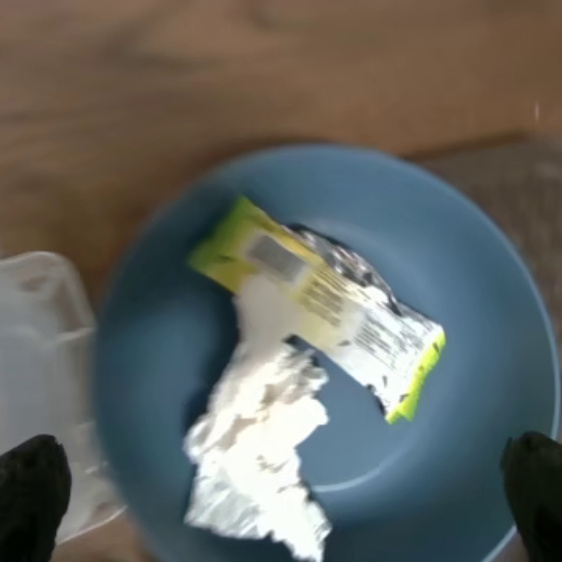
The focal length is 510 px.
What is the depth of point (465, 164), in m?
0.299
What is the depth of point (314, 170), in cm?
25.7
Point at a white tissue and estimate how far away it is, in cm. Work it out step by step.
Pixel: (250, 501)
Edges: (196, 421), (326, 418)
Apparent size = sqrt((326 - 196)**2 + (421 - 418)**2) = 130 px
Real size ~ 6.0 cm
Distance from the camera = focal length * real size / apparent size = 510 * 6.0 / 130 = 23.5 cm
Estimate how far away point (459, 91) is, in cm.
31.6
